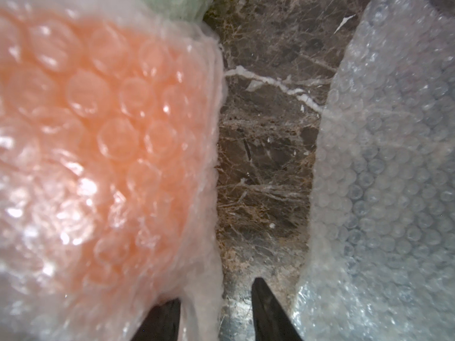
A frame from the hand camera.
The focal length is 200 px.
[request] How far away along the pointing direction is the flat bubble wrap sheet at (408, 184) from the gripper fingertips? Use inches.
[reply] 2.4 in from the fingertips.
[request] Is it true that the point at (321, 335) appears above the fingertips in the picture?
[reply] No.
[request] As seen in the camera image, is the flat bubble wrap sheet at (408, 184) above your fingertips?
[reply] Yes.
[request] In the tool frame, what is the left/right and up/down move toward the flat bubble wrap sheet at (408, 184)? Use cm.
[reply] Shift 13.4 cm right and 2.1 cm up.
